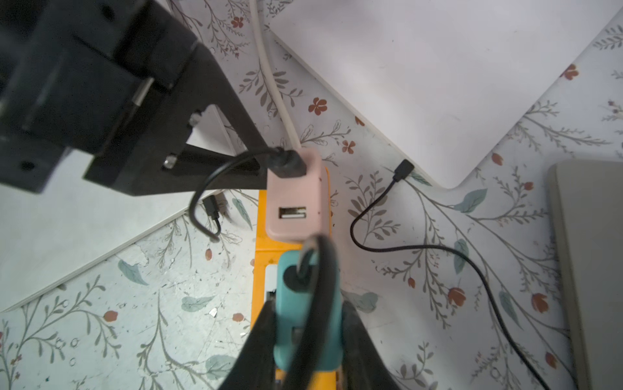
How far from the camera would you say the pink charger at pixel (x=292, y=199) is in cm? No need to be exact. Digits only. 11
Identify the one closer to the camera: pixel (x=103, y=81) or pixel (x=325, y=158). pixel (x=103, y=81)
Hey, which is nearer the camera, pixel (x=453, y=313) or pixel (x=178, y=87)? pixel (x=178, y=87)
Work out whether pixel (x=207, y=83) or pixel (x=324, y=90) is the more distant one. pixel (x=324, y=90)
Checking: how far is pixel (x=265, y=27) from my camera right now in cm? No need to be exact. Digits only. 22
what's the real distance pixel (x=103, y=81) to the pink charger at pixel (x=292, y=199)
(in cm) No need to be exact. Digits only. 8
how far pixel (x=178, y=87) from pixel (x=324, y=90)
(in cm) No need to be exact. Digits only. 14
